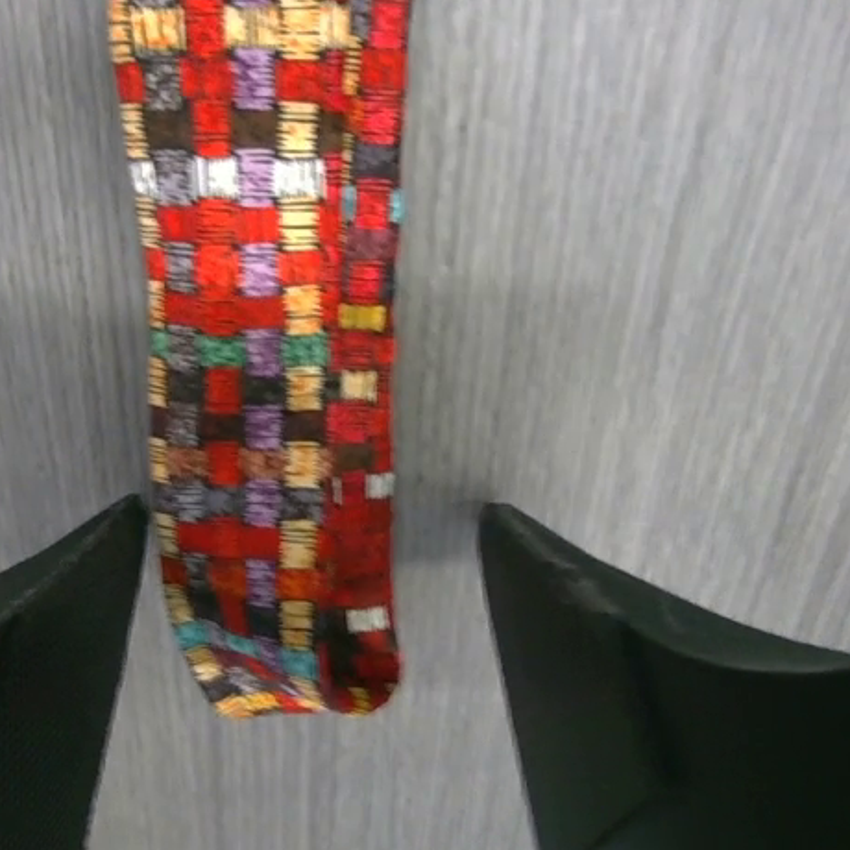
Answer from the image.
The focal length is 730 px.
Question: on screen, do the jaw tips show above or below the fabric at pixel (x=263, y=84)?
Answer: The jaw tips appear below the fabric at pixel (x=263, y=84) in the picture.

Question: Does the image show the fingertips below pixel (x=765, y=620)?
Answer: No.

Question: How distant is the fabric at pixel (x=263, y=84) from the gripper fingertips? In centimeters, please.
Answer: It's 8.1 centimeters.

